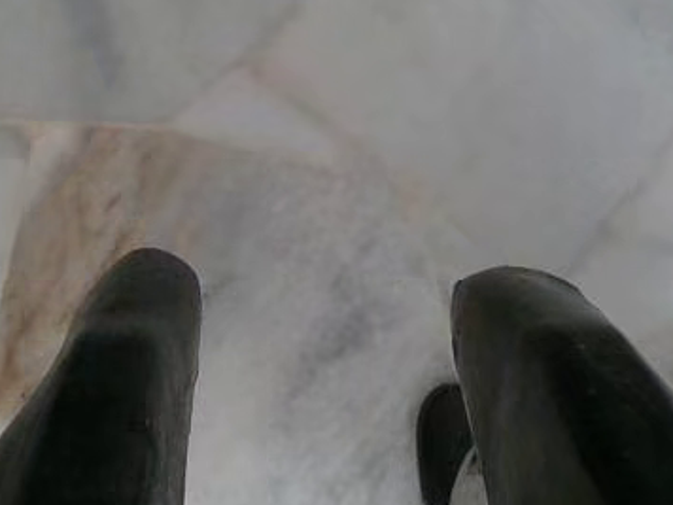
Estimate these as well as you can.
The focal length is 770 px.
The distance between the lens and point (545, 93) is 64.5 centimetres.
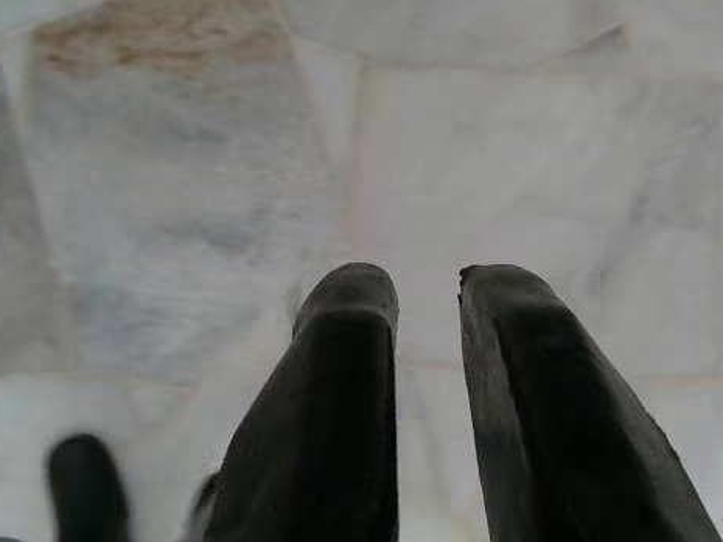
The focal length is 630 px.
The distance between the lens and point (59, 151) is 69.9 centimetres.
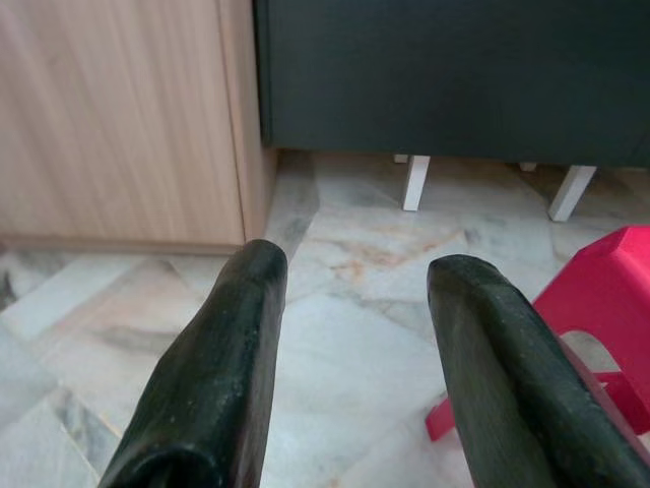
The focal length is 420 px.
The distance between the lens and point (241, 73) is 63.7 centimetres.
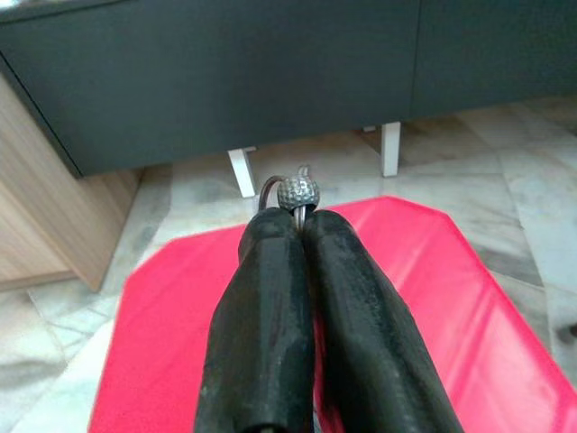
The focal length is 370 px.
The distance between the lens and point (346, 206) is 30.0 centimetres.
